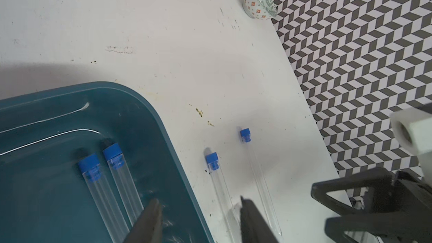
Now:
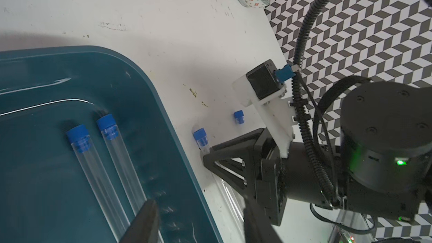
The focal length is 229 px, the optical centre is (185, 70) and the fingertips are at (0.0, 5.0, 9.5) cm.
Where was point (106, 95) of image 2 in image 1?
[113, 124]
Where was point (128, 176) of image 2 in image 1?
[133, 205]
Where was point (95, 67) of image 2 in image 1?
[103, 99]
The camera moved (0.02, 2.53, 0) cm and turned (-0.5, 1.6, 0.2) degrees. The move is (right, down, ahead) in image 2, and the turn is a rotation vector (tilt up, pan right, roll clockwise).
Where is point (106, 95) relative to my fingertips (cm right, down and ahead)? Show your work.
Match in image 1: (113, 124)
Lens distortion: small, but non-square pixels can throw off triangulation
Depth by eye: about 22.5 cm
Right of the camera: about -7.8 cm
Down from the camera: about 2.3 cm
From the fingertips = (right, down, depth) - fingertips = (-7.8, 2.3, 22.5) - (0.0, 5.0, 9.5) = (-7.8, -2.7, 13.0) cm
Is that point where the fingertips would close? no
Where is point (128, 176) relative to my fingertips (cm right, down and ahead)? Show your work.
Match in image 1: (133, 205)
Lens distortion: small, but non-square pixels can throw off triangulation
Depth by eye: about 22.5 cm
Right of the camera: about -5.6 cm
Down from the camera: about 9.7 cm
From the fingertips = (right, down, depth) - fingertips = (-5.6, 9.7, 22.5) - (0.0, 5.0, 9.5) = (-5.6, 4.7, 13.0) cm
Is that point where the fingertips would close? no
